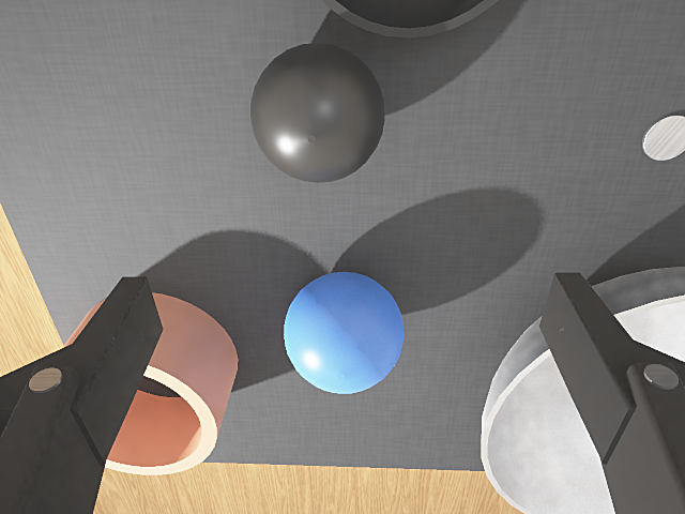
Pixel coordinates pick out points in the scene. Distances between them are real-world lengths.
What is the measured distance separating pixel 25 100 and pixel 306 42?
0.12 meters

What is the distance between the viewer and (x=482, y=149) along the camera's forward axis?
0.697 feet

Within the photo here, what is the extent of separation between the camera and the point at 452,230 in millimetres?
235

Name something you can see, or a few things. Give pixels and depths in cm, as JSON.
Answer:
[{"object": "bowl", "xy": [544, 414], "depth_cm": 28.5}, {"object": "ball", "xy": [317, 112], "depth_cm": 15.9}, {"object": "coin", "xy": [665, 137], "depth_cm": 20.4}]

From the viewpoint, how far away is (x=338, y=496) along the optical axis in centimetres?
169.4

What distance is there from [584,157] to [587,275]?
6.4 cm

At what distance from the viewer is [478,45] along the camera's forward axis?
0.623 ft

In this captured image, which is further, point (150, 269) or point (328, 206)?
point (150, 269)

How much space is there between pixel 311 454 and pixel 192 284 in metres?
0.15

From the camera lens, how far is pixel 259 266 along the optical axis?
252mm

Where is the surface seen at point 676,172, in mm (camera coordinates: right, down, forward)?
(145, -36, 214)

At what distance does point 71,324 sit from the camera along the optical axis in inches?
11.05

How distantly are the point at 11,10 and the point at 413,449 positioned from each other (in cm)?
31.4

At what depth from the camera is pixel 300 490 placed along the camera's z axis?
168.7cm

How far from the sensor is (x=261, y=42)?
19.3cm

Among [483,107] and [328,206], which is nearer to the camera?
[483,107]

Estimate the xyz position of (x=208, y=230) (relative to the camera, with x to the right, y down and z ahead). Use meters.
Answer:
(-0.065, -0.013, 0.242)

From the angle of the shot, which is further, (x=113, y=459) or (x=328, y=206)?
(x=113, y=459)
